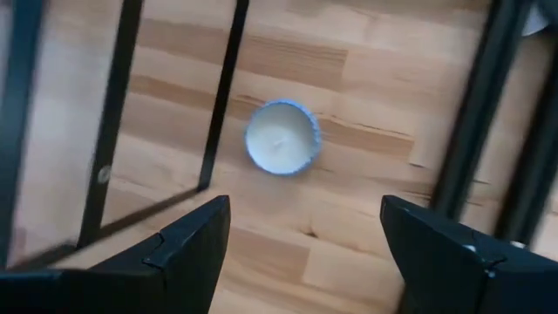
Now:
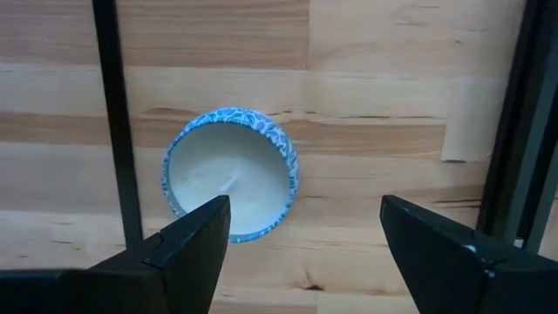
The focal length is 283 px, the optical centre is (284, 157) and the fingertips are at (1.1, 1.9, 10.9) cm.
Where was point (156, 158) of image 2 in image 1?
[236, 124]
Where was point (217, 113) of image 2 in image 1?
[284, 100]
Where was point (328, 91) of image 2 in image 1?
[347, 106]
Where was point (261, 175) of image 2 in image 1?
[298, 142]
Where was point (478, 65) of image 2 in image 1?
[436, 110]
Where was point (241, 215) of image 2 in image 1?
[279, 161]
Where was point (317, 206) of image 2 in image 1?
[325, 176]
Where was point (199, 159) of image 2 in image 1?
[267, 122]
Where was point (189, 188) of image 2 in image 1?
[256, 139]
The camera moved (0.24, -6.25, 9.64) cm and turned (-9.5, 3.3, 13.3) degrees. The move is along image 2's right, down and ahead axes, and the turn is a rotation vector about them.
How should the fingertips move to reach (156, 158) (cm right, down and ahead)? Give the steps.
Same point in image 1: (236, 124)
Lens distortion: small
Without the rotation = (236, 124) rotated by (9.5, -3.3, -13.3) degrees = (205, 89)
Disparity in y = 89 - 158 = -69 px
Pixels from centre = 89 - 157 = -68 px
Depth = (focal length * move down - pixels from centre * move ahead) / disparity = (283 * (-6.25) - (-68) * 9.64) / (-69) = (-1768.75 - (-655.52)) / (-69) = -1113.23 / (-69) = 16.1 cm
Right of the camera = (x - centre x) * depth / focal length = (156 - 284) * 16.1 / 283 = -7.3 cm
Down from the camera = (y - centre y) * depth / focal length = (158 - 157) * 16.1 / 283 = 0.1 cm
From the fingertips = (right, down, depth) - fingertips = (-7.3, 0.1, 16.1) - (1.1, 1.9, 10.9) = (-8.4, -1.8, 5.2) cm
Between the fingers? no
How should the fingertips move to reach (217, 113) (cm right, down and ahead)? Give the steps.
Same point in image 1: (284, 100)
Lens distortion: small
Without the rotation = (284, 100) rotated by (9.5, -3.3, -13.3) degrees = (248, 53)
Disparity in y = 53 - 113 = -60 px
Pixels from centre = 53 - 157 = -104 px
Depth = (focal length * move down - pixels from centre * move ahead) / disparity = (283 * (-6.25) - (-104) * 9.64) / (-60) = (-1768.75 - (-1002.56)) / (-60) = -766.19 / (-60) = 12.8 cm
Right of the camera = (x - centre x) * depth / focal length = (217 - 284) * 12.8 / 283 = -3.0 cm
Down from the camera = (y - centre y) * depth / focal length = (113 - 157) * 12.8 / 283 = -2.0 cm
From the fingertips = (right, down, depth) - fingertips = (-3.0, -2.0, 12.8) - (1.1, 1.9, 10.9) = (-4.1, -3.9, 1.9) cm
Between the fingers? no
